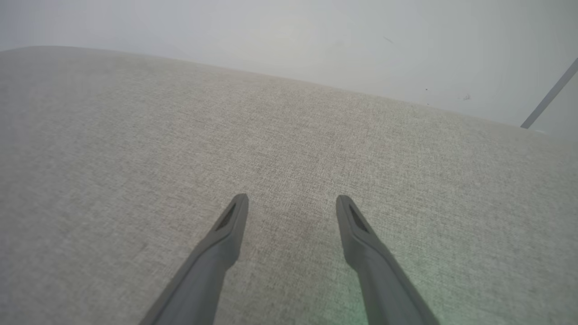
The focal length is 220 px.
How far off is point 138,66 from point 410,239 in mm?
346

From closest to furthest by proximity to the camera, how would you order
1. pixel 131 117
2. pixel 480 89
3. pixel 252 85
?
pixel 131 117
pixel 252 85
pixel 480 89

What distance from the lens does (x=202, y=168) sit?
0.148m

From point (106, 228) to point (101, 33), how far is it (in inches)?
23.10

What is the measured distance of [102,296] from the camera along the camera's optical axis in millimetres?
97

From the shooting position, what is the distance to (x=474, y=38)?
309mm

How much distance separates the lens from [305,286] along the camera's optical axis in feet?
0.333

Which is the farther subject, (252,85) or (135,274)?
(252,85)

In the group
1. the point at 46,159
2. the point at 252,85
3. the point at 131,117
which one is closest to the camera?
the point at 46,159

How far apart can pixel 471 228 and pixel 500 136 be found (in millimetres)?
131

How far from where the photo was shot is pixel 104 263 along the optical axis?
10.6 centimetres

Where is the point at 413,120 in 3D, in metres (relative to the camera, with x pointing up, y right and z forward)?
(0.039, 0.116, 0.208)

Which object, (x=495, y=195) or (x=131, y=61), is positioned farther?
(x=131, y=61)

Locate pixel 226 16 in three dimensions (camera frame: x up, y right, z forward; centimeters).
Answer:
(25.5, -10.9, 38.7)

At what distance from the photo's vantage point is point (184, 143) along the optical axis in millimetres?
165

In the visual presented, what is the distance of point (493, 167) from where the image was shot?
164 mm

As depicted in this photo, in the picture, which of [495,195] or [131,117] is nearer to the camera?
[495,195]

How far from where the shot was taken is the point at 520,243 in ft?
0.392

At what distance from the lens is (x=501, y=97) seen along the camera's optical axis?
0.346 meters

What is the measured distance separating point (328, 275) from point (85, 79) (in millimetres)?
327

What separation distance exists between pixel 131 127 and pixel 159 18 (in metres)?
0.368

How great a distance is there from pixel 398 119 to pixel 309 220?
144 mm

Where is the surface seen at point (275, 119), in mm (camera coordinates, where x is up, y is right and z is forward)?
(37, -11, 193)
